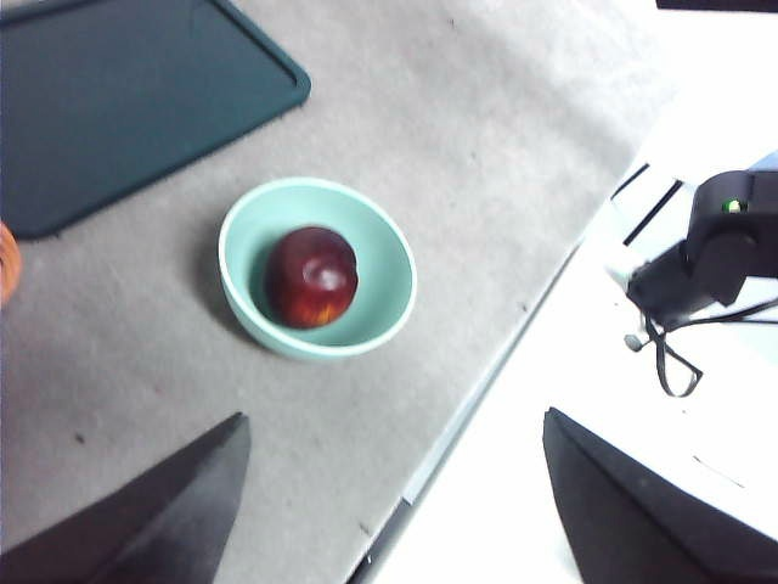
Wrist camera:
What's the along-axis gap between the gripper tips and the red apple?
Roughly 20.2 cm.
Report the distance the bowl at (285,206) lies ahead of the fingertips along the gripper's heading.
Roughly 25.3 cm.
Need the left-right offset of the red apple wrt the fingertips.
Left 5.1 cm.
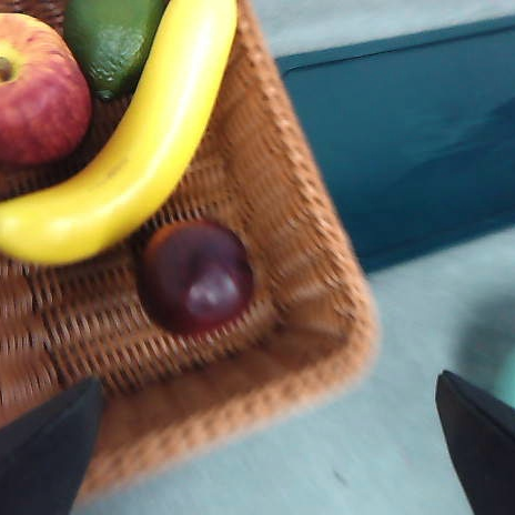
What's the along-axis gap between the gripper tips and the apple at (12,88)?
Roughly 14.5 cm.
Report the distance the wicker basket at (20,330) lies ahead of the fingertips along the gripper's heading.
Roughly 12.5 cm.
Need the left-right offset of the wicker basket wrt the fingertips.
Left 12.9 cm.
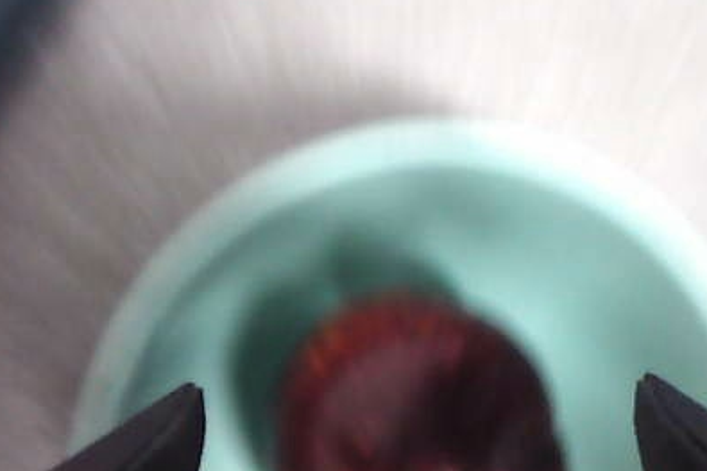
What's the along-axis gap between the gripper tips and the bowl at (494,215)?
Roughly 5.5 cm.
Need the left-right offset of the bowl at (494,215) wrt the fingertips.
Right 1.4 cm.
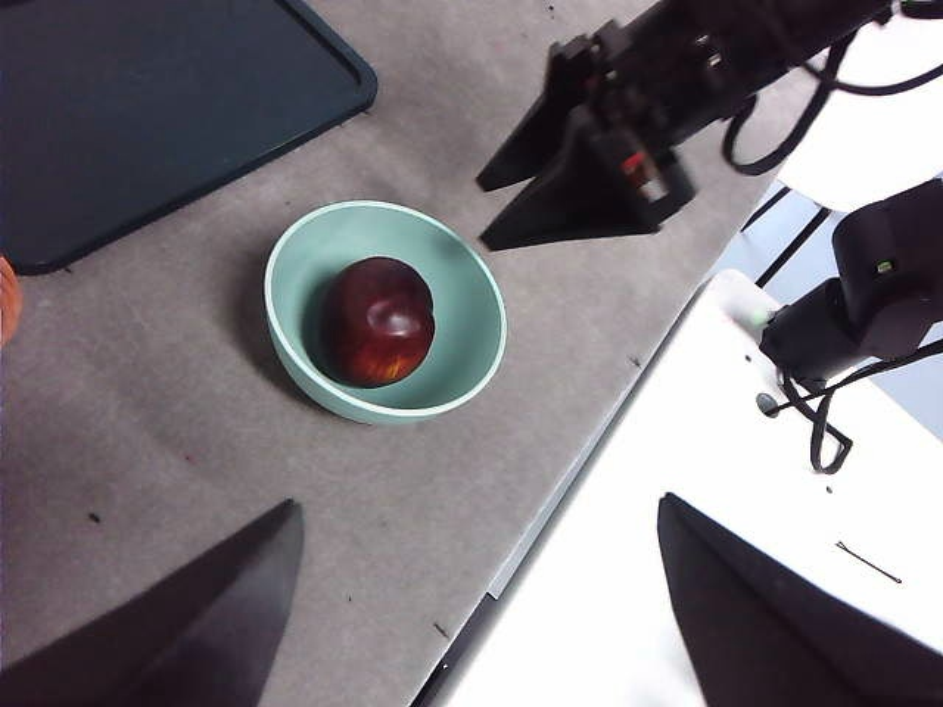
What's the along-axis gap between the gripper tips and the bowl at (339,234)?
Roughly 25.1 cm.
Need the left-right offset of the bowl wrt the fingertips.
Left 7.7 cm.
